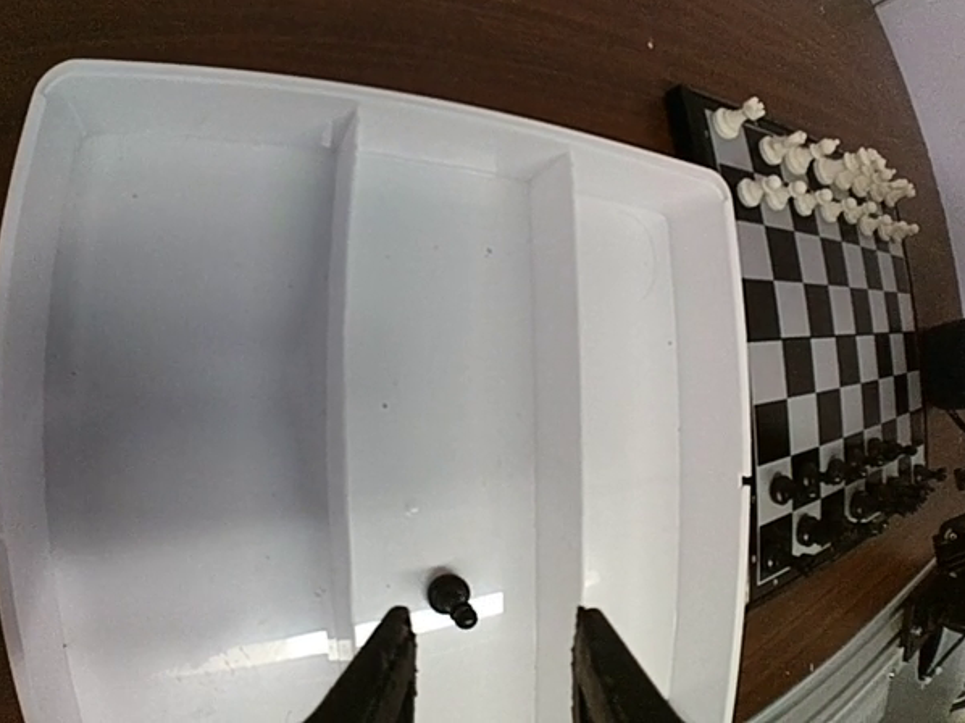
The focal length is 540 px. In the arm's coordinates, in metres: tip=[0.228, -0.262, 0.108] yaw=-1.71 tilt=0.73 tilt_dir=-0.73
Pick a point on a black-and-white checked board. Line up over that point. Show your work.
Black-and-white checked board: pixel (828, 299)
Spot straight below the gripper: (374, 543)
Offset right in the picture ≈ 0.268 m
Offset up in the picture ≈ 0.117 m
Picture right, in the arm's axes = (cos(yaw), sin(yaw)) = (cos(-1.71), sin(-1.71)) = (-0.139, -0.990)
Picture up, in the arm's axes = (-sin(yaw), cos(yaw)) = (0.990, -0.139)
Move = offset right · picture right + offset up · picture up = 0.268 · (-0.139, -0.990) + 0.117 · (0.990, -0.139) = (0.079, -0.282) m
Goal = tip + move = (0.228, -0.262) + (0.079, -0.282) = (0.307, -0.544) m
Distance to move = √(0.079² + (-0.282)²) = 0.293 m
Lined up already (within 0.02 m)? 0.293 ≥ 0.02, so no
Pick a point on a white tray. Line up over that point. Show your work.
White tray: pixel (334, 342)
Spot straight below the gripper: (374, 543)
Offset right in the picture ≈ -0.017 m
Offset up in the picture ≈ 0.068 m
Picture right, in the arm's axes = (cos(yaw), sin(yaw)) = (cos(-1.71), sin(-1.71)) = (-0.139, -0.990)
Picture up, in the arm's axes = (-sin(yaw), cos(yaw)) = (0.990, -0.139)
Move = offset right · picture right + offset up · picture up = -0.017 · (-0.139, -0.990) + 0.068 · (0.990, -0.139) = (0.070, 0.007) m
Goal = tip + move = (0.228, -0.262) + (0.070, 0.007) = (0.298, -0.255) m
Distance to move = √(0.070² + 0.007²) = 0.070 m
Lined up already (within 0.02 m)? 0.070 ≥ 0.02, so no
